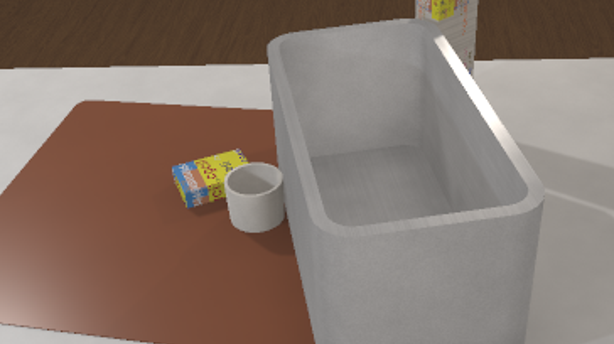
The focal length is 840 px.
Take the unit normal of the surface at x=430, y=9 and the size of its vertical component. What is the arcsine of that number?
0 deg
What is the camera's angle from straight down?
55 deg
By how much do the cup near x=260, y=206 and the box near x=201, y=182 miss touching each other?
0.5 inches
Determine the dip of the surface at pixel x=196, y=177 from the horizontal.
0 deg
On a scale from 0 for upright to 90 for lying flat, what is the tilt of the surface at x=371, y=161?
90 deg
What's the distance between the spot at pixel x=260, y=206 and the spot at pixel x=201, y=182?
2.8 inches
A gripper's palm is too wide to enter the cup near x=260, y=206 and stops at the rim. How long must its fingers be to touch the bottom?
1.3 inches
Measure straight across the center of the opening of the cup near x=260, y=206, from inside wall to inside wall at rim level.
1.6 inches
